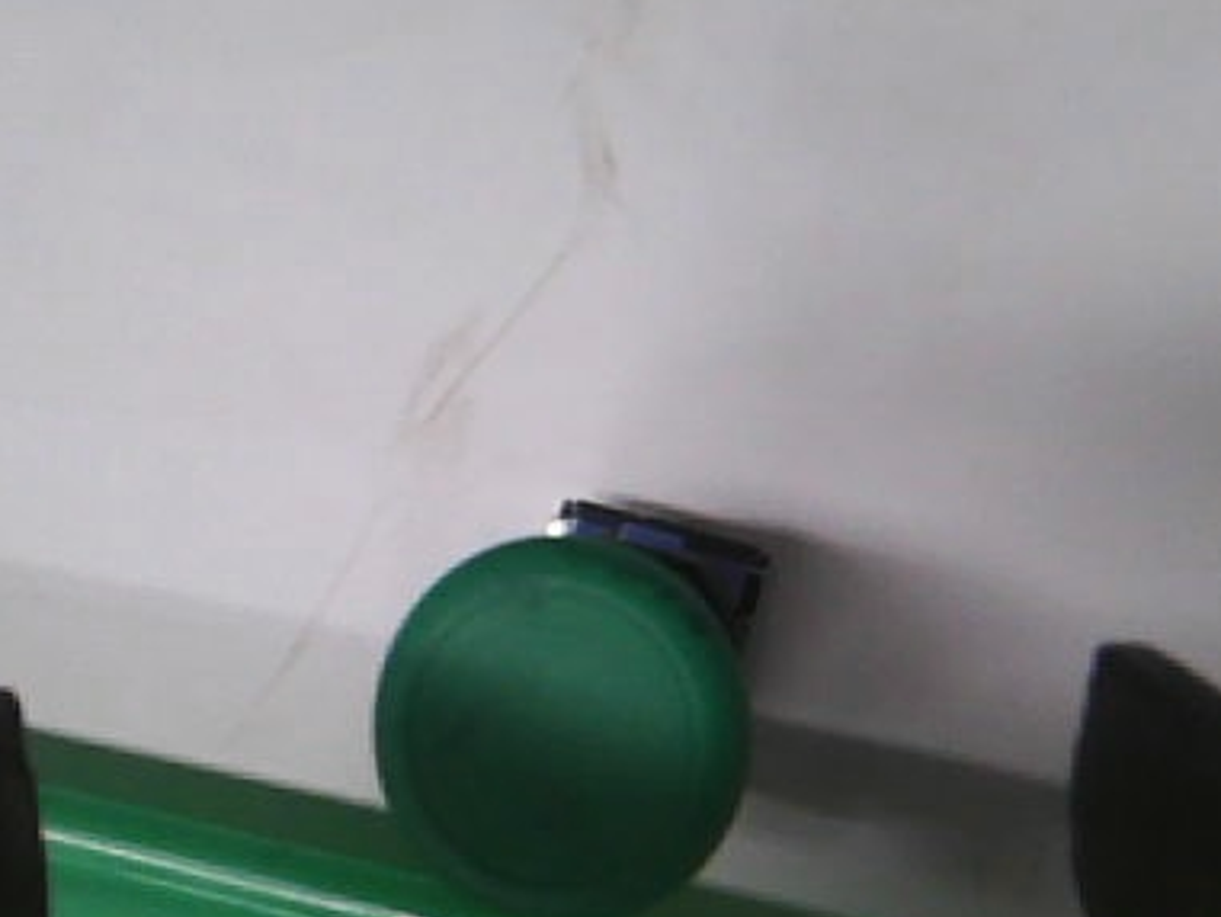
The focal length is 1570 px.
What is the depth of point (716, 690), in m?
0.159
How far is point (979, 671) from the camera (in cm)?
22.5
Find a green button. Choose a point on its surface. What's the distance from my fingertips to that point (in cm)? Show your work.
Where the fingertips would meet: at (581, 790), depth ≈ 11.7 cm
Green button: at (562, 723), depth ≈ 16.0 cm
Ahead = object depth - fingertip depth = 16.0 - 11.7 = 4.3 cm
Right of the fingertips ≈ -0.1 cm
Down from the fingertips ≈ 0.5 cm
Total distance = sqrt(ahead^2 + right^2 + down^2) = sqrt(4.3^2 + (-0.1)^2 + 0.5^2) = 4.3 cm
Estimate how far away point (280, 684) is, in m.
0.242
